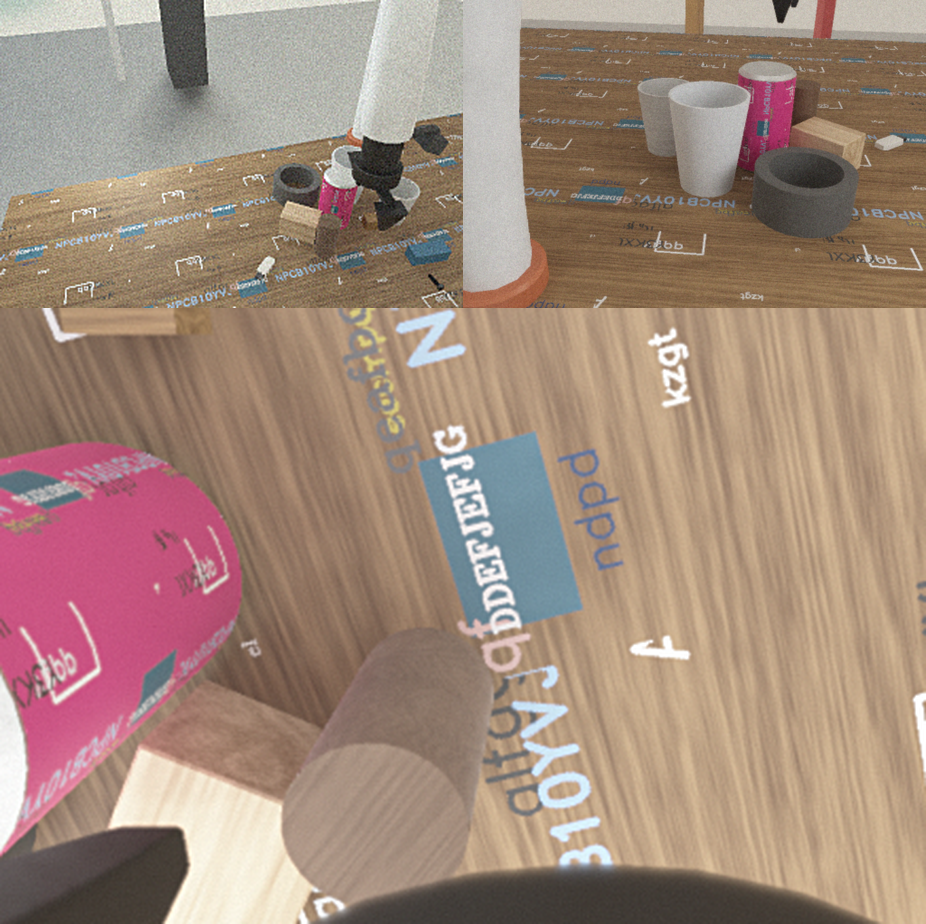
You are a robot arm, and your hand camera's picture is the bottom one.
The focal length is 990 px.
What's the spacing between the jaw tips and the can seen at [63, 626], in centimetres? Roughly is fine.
11 cm.
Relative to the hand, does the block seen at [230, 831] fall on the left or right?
Left.
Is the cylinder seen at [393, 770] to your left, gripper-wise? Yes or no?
Yes.
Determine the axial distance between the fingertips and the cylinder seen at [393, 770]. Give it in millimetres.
76 mm.
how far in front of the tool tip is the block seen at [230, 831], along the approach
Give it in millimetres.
109 mm.
